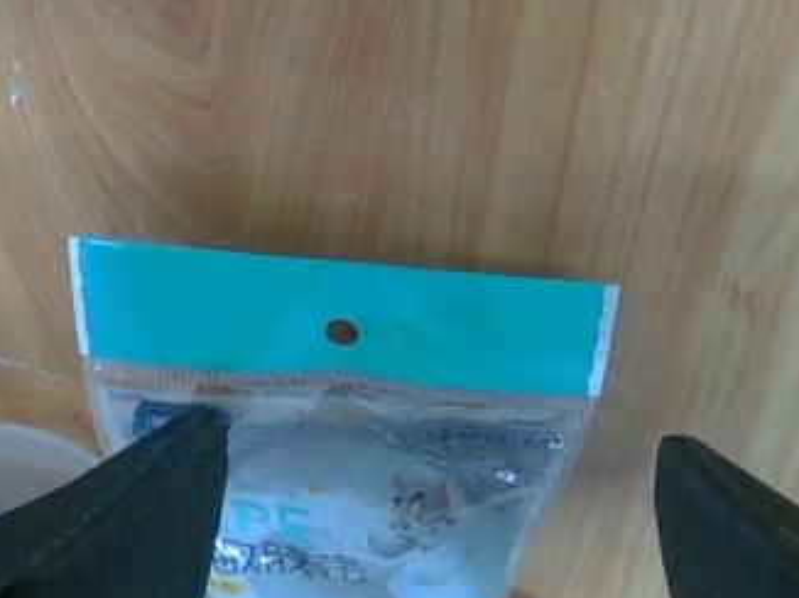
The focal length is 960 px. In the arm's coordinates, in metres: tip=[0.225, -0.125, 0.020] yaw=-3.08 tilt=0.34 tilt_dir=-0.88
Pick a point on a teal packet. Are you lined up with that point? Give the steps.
Teal packet: pixel (408, 408)
Spot straight below the gripper: (436, 439)
Offset right in the image ≈ -0.005 m
Offset up in the image ≈ 0.006 m
Image right, in the arm's axes = (cos(yaw), sin(yaw)) = (cos(-3.08), sin(-3.08)) = (-0.998, -0.062)
Image up, in the arm's axes = (-sin(yaw), cos(yaw)) = (0.062, -0.998)
Move = offset right · image right + offset up · image up = -0.005 · (-0.998, -0.062) + 0.006 · (0.062, -0.998) = (0.005, -0.006) m
New position = tip + move = (0.225, -0.125) + (0.005, -0.006) = (0.230, -0.131) m
Distance to move = √(0.005² + (-0.006)²) = 0.008 m
Lined up (within 0.02 m)? 0.008 < 0.02, so yes
